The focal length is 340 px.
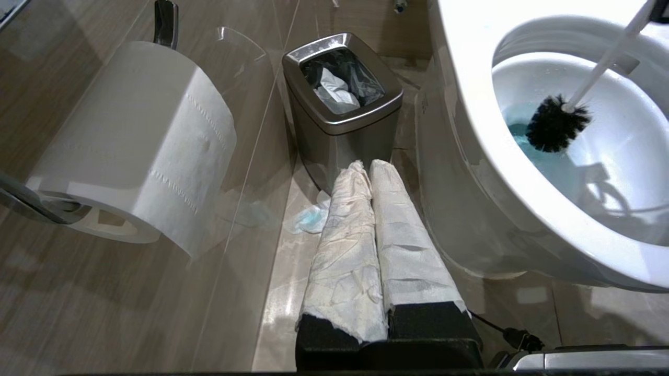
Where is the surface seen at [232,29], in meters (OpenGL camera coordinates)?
(-0.142, 0.225, -0.460)

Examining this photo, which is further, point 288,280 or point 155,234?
point 288,280

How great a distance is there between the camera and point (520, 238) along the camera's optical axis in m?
0.415

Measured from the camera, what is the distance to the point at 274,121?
70.7 cm

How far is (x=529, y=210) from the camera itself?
372 millimetres

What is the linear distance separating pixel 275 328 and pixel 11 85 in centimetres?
63.8

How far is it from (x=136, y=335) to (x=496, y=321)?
65.8 centimetres

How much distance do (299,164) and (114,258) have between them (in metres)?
0.648

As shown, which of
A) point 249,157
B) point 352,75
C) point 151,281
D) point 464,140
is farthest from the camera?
point 352,75

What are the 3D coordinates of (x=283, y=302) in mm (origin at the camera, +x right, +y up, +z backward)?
(-119, -240, -751)

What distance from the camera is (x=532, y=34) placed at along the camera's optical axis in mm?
549

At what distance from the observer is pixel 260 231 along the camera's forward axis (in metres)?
0.675

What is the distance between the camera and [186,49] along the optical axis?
0.354 m

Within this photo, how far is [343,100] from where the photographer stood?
2.428ft

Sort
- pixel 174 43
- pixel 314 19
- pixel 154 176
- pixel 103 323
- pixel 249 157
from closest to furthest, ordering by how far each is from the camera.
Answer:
pixel 154 176
pixel 174 43
pixel 103 323
pixel 249 157
pixel 314 19

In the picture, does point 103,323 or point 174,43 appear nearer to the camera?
point 174,43

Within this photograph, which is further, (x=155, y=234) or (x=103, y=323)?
(x=103, y=323)

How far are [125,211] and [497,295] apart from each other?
748mm

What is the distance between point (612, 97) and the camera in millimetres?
570

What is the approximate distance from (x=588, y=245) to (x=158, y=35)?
43.0 cm

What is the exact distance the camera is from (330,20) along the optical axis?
1.019 m

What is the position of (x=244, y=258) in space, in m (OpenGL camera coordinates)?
(-0.163, -0.114, -0.602)

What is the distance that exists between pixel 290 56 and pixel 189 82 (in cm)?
50.6
